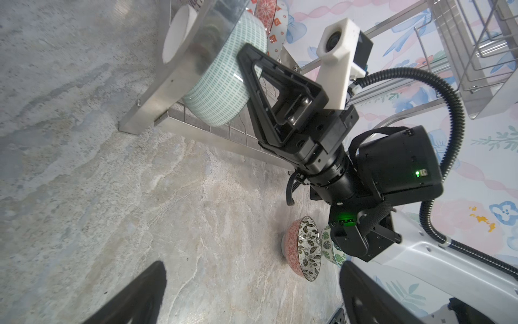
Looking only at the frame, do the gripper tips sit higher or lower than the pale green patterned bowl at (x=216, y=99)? Lower
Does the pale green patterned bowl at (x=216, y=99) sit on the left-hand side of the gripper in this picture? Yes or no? Yes
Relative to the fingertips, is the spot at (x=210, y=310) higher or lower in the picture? Lower
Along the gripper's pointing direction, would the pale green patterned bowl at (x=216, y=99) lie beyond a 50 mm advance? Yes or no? Yes
